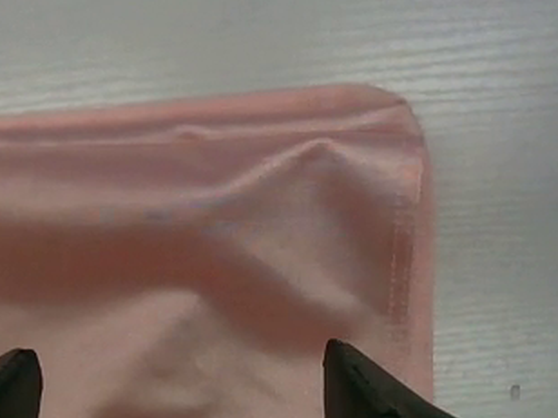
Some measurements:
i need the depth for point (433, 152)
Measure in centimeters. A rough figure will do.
~25 centimetres
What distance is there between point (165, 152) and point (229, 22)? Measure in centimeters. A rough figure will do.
~5 centimetres
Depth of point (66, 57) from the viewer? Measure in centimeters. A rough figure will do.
~25 centimetres
